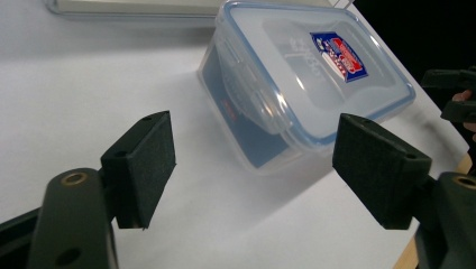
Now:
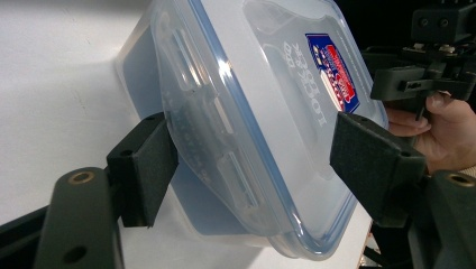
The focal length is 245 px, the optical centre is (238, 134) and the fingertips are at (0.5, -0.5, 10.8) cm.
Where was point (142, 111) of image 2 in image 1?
[214, 95]
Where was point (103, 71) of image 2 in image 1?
[191, 76]
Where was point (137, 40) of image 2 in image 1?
[209, 54]
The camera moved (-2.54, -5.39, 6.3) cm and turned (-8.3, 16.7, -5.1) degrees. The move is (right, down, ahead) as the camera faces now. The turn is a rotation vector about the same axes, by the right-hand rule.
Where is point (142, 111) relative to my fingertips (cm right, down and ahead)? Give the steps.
Match in image 1: (214, 95)
Lens distortion: small
Corrected for the turn = (214, 95) rotated by (8.3, -16.7, 5.1) degrees = (141, 47)
Shift in y = 47 - 111 = -64 px
Pixels from centre = 47 - 134 = -87 px
Depth = (focal length * move down - pixels from centre * move ahead) / shift = (245 * (-5.39) - (-87) * 6.3) / (-64) = (-1320.55 - (-548.1)) / (-64) = -772.45 / (-64) = 12.1 cm
Right of the camera = (x - centre x) * depth / focal length = (142 - 238) * 12.1 / 245 = -4.7 cm
Down from the camera = (y - centre y) * depth / focal length = (111 - 134) * 12.1 / 245 = -1.1 cm
From the fingertips = (right, down, depth) - fingertips = (-4.7, -1.1, 12.1) - (0.5, -0.5, 10.8) = (-5.2, -0.6, 1.3) cm
Between the fingers? no
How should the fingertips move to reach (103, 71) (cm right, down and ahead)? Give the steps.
Match in image 1: (191, 76)
Lens distortion: small
Corrected for the turn = (191, 76) rotated by (8.3, -16.7, 5.1) degrees = (114, 20)
Shift in y = 20 - 71 = -51 px
Pixels from centre = 20 - 134 = -114 px
Depth = (focal length * move down - pixels from centre * move ahead) / shift = (245 * (-5.39) - (-114) * 6.3) / (-51) = (-1320.55 - (-718.2)) / (-51) = -602.35 / (-51) = 11.8 cm
Right of the camera = (x - centre x) * depth / focal length = (103 - 238) * 11.8 / 245 = -6.5 cm
Down from the camera = (y - centre y) * depth / focal length = (71 - 134) * 11.8 / 245 = -3.0 cm
From the fingertips = (right, down, depth) - fingertips = (-6.5, -3.0, 11.8) - (0.5, -0.5, 10.8) = (-7.0, -2.5, 1.0) cm
Between the fingers? no
